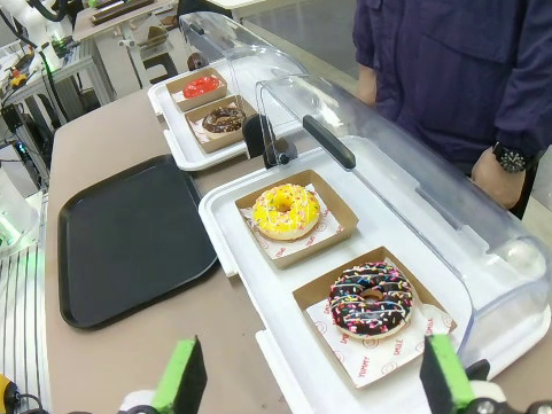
Input: What's the depth of the spot at pixel 468,130 in this frame, in centimeters?
Output: Approximately 60.0 centimeters.
Input: Please tell me whether the spot at pixel 464,123 or the spot at pixel 429,305 is farther from the camera.
Output: The spot at pixel 464,123.
Input: Any idea how far the spot at pixel 468,130 is from the spot at pixel 328,241, in centimeters?
Output: Approximately 29.4 centimeters.
Input: Judging by depth only, is the spot at pixel 479,112 nearer to the viewer than the spot at pixel 123,31?
Output: Yes.
Input: Roughly how far is the spot at pixel 464,123 from the spot at pixel 429,305 in the actual scene, in centimeters?
Output: Approximately 31.8 centimeters.
Input: Going by depth from the camera, is the spot at pixel 328,241 the nearer one relative to the spot at pixel 142,213?
Output: Yes.
